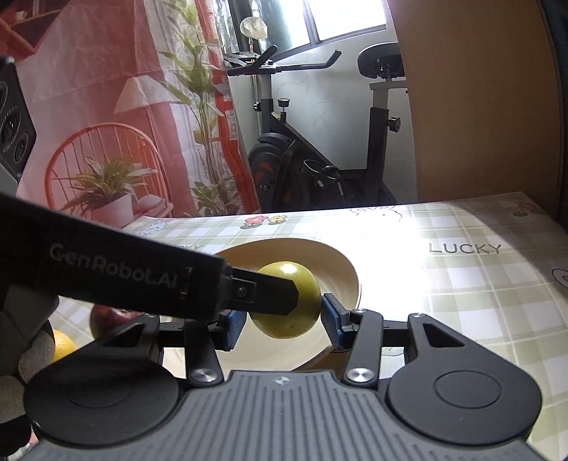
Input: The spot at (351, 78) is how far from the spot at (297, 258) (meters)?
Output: About 1.103 m.
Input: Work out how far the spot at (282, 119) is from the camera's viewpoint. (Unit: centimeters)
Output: About 110.3 cm.
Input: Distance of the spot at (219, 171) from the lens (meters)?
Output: About 1.098 m.
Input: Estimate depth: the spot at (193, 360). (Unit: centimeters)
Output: About 6.2 cm.
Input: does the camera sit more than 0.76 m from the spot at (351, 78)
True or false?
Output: True.
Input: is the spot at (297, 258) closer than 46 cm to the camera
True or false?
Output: True.
